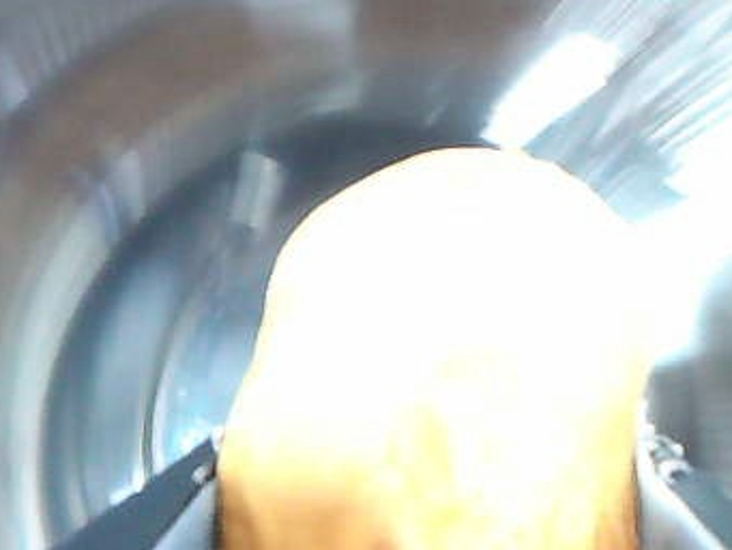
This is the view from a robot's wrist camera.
Query: The potato at (428, 447) and the spot at (35, 508): which one is nearer to the camera?
Result: the potato at (428, 447)
Query: How far back from the lens is the spot at (434, 222)? A rough figure will do.
Result: approx. 115 millimetres
Query: How much depth separates the spot at (400, 263) from the spot at (140, 26)? A rough figure will do.
Result: approx. 101 millimetres
Query: How far does the spot at (67, 282) lie from the point of view of this shot? A rough figure will do.
Result: approx. 252 millimetres
Query: How far off is the spot at (194, 478) from whoever took this picture? A rough figure will do.
Result: approx. 114 millimetres
Query: camera to the spot at (501, 200) distance pls
A rough figure will do.
Result: approx. 116 millimetres
